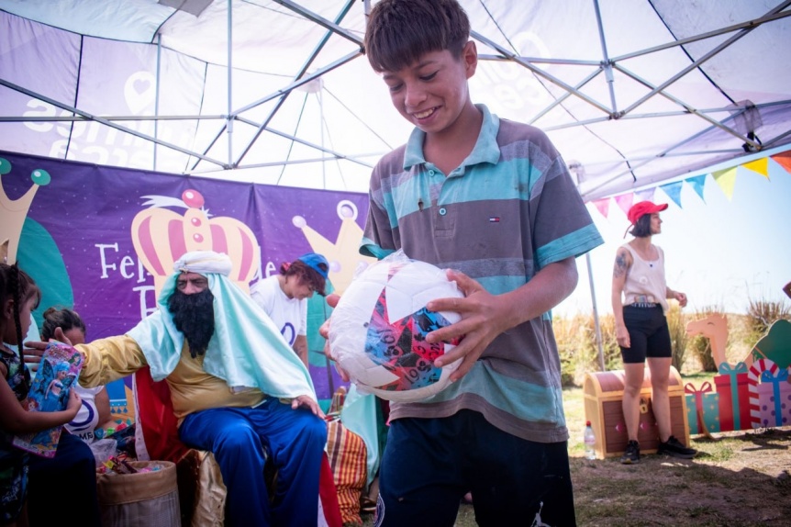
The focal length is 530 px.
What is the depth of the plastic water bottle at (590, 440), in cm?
527.0
